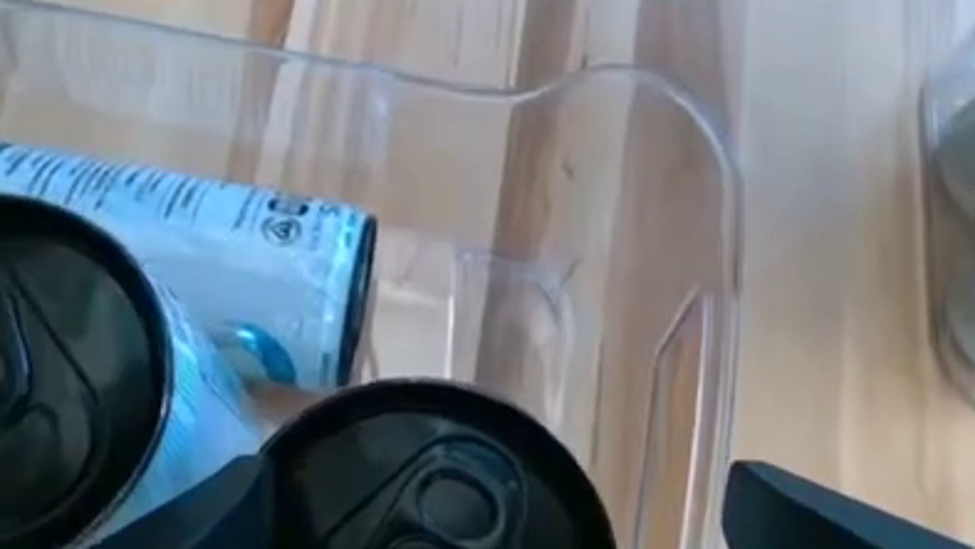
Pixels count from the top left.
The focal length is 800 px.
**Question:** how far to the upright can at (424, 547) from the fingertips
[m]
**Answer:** 0.014

